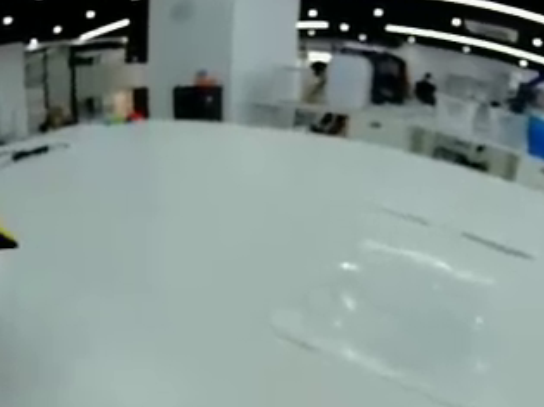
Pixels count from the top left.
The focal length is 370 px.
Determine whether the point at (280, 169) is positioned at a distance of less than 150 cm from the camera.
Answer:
Yes
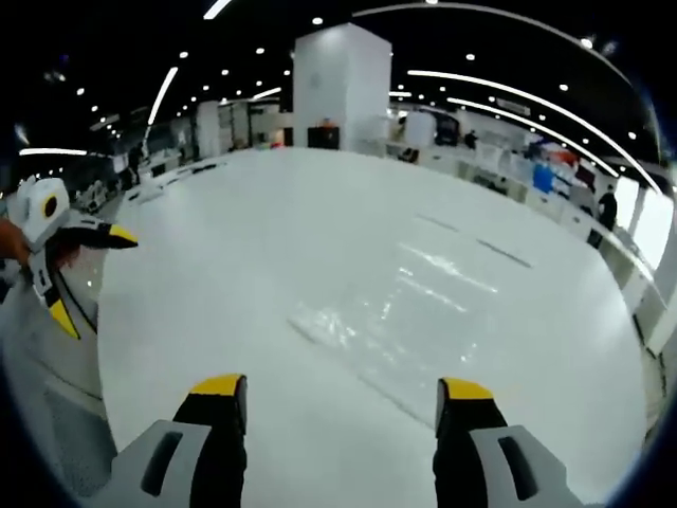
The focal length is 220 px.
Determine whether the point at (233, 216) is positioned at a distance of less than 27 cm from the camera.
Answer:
No
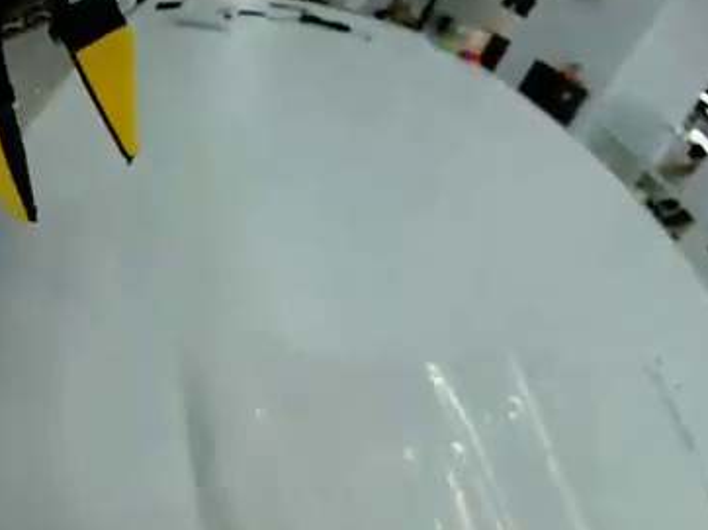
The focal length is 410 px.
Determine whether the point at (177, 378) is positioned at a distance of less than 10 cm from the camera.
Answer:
No
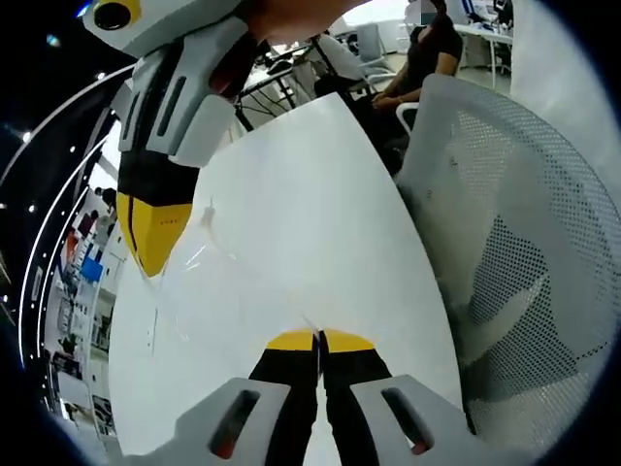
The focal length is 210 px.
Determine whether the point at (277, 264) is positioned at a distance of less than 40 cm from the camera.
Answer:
Yes
